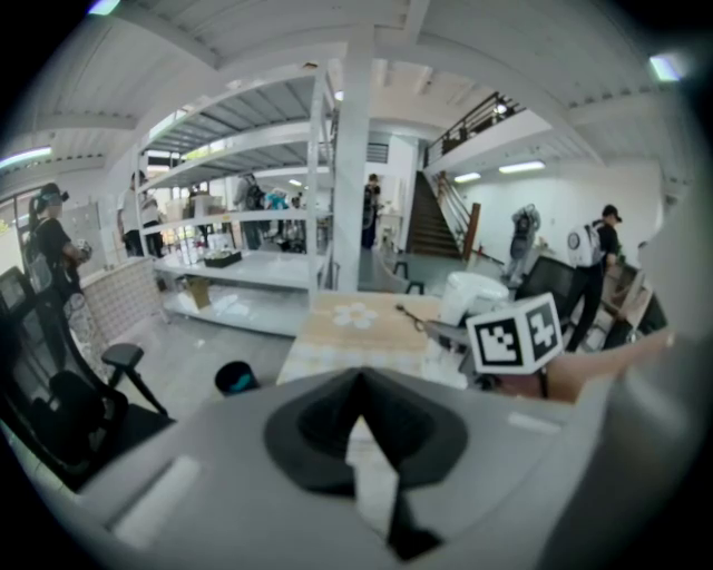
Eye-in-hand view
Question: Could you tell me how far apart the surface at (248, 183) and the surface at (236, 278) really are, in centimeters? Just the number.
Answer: 229.8

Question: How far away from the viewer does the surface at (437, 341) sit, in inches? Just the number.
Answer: 9.7

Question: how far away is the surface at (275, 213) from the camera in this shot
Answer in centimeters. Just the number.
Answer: 84.5

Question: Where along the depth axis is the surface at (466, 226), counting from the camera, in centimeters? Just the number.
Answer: 330.4

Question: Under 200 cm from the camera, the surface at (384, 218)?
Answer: No

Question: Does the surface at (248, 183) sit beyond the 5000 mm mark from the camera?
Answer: No

